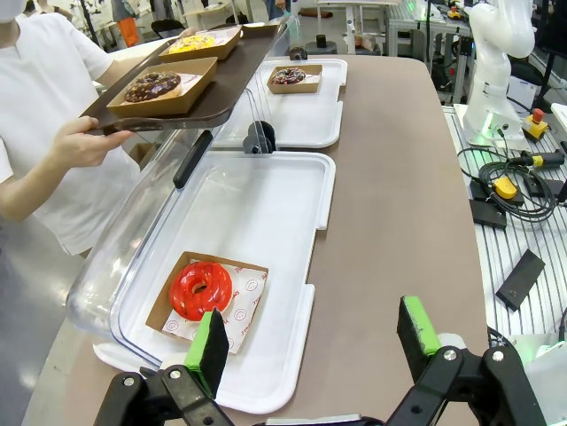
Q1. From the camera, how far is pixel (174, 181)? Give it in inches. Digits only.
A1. 12.8

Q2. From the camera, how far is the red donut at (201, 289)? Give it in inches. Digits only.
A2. 17.1

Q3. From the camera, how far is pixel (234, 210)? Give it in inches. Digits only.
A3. 22.1

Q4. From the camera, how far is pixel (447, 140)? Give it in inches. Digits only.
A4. 24.7

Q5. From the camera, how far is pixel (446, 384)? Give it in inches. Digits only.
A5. 3.0

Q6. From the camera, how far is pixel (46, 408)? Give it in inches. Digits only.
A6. 43.0

